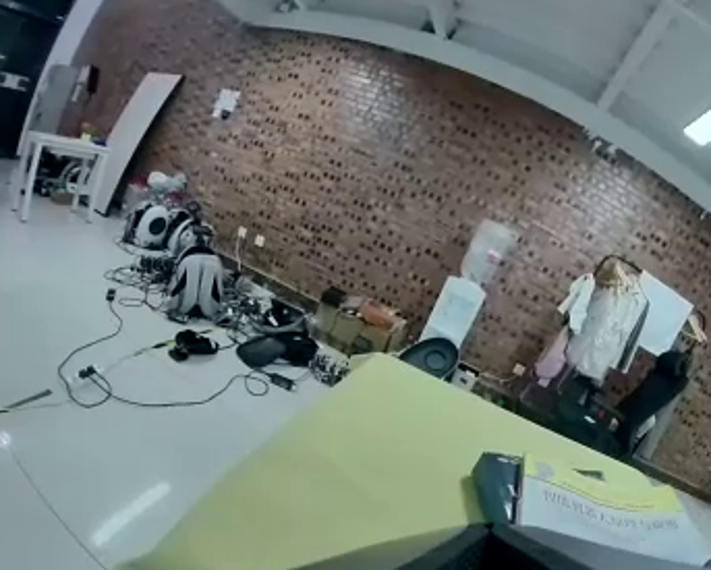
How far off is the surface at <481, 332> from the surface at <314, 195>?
193 centimetres
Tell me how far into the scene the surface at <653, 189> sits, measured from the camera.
189 centimetres
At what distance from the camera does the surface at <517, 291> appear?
233 centimetres
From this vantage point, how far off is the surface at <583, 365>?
167 centimetres
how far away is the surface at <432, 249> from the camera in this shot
262 centimetres
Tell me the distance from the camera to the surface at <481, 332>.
244 centimetres
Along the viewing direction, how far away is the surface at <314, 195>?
305 centimetres
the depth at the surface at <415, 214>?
268 centimetres
